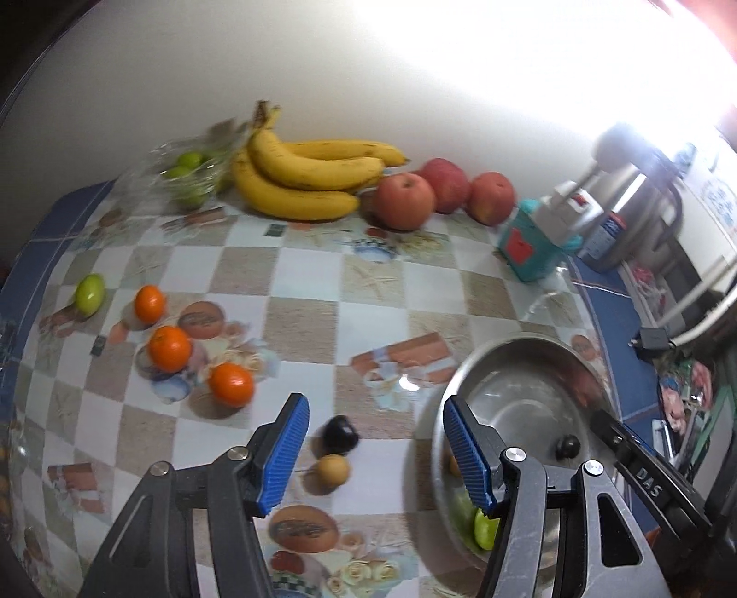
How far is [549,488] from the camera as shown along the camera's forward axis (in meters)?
0.059

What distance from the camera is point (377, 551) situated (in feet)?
0.537

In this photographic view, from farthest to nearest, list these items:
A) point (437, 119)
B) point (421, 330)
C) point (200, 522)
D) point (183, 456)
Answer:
point (437, 119)
point (421, 330)
point (183, 456)
point (200, 522)

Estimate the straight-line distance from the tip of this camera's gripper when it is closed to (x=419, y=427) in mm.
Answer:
109

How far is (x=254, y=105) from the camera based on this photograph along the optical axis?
0.292m

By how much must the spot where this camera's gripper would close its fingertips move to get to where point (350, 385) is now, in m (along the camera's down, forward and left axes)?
(0.016, 0.096, 0.018)

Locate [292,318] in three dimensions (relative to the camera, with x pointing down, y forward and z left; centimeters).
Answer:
(-0.5, 24.6, 7.2)

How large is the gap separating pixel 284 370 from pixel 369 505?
12.8 centimetres

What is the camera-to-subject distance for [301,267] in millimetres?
273

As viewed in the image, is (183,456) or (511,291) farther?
(511,291)

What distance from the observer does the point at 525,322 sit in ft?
0.968

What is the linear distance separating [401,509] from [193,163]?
1.618 ft

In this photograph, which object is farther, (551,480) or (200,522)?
(200,522)

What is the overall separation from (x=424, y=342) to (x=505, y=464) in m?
0.192

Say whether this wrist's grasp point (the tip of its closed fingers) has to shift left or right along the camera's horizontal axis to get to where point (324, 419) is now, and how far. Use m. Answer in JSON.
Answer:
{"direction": "left", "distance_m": 0.038}

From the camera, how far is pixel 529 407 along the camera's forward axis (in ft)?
0.803

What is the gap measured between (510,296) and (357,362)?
0.204 meters

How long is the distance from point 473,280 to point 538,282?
0.374 ft

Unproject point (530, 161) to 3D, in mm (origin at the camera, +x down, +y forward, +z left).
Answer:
(-273, 362, -264)

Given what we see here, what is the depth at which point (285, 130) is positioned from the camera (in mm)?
328

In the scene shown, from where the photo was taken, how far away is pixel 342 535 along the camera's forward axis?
16.7 centimetres

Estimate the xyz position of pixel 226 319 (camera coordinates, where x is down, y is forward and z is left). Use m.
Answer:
(-0.005, 0.235, 0.134)

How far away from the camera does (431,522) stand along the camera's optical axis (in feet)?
0.593

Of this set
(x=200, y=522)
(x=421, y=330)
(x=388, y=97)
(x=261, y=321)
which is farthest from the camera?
(x=388, y=97)

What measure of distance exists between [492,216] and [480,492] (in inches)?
14.86

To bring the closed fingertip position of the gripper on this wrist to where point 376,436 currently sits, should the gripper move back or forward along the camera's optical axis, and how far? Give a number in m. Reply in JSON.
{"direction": "forward", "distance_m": 0.080}

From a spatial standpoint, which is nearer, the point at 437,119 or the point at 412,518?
the point at 412,518
